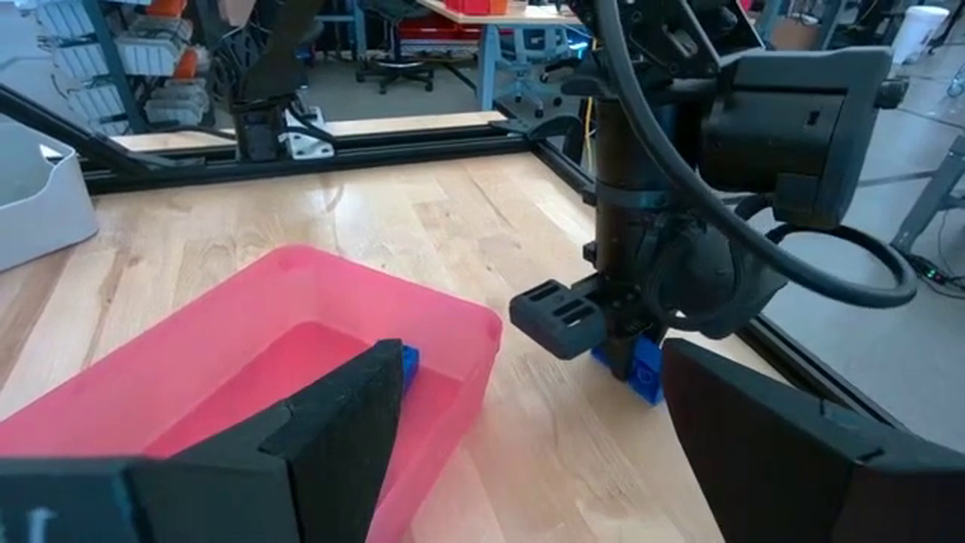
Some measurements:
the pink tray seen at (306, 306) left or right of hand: left
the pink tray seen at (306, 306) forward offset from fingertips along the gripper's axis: 254 mm
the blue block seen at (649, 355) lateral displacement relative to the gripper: 103 mm to the right
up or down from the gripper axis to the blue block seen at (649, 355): down
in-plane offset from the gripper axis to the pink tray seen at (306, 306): 151 mm to the left, then 103 mm down
